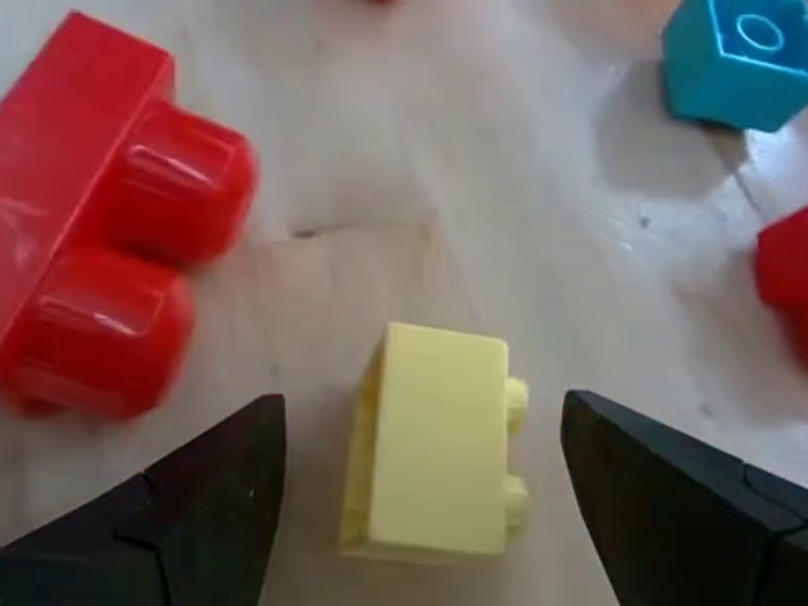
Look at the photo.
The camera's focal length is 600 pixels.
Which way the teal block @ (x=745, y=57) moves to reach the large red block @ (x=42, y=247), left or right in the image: left.
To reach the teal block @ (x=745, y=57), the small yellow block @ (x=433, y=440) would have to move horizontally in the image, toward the right.
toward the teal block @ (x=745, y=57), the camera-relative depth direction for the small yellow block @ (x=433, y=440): farther
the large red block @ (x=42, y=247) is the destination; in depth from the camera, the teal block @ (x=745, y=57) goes closer
